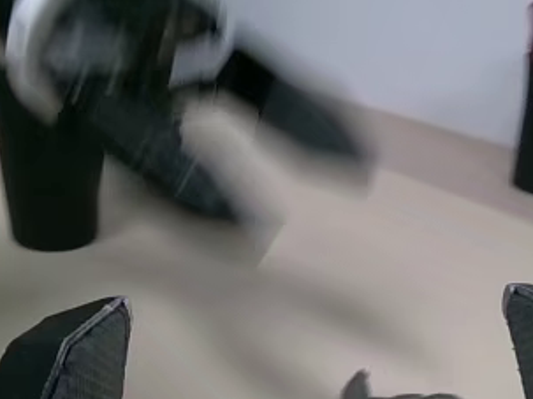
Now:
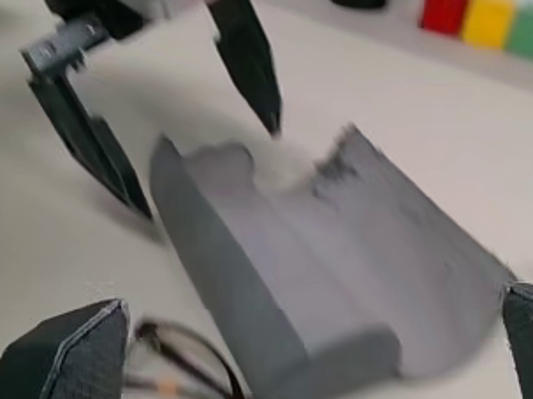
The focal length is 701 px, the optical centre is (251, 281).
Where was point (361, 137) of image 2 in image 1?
hidden
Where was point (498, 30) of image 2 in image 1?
out of view
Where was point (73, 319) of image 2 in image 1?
on the gripper
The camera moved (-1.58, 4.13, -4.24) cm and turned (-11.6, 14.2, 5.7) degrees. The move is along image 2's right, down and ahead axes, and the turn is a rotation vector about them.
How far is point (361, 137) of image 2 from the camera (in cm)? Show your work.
In image 1: hidden, so can't triangulate
Depth by eye ≈ 39.9 cm
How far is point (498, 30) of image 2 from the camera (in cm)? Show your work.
In image 1: out of view, so can't triangulate
Depth by eye ≈ 63.6 cm
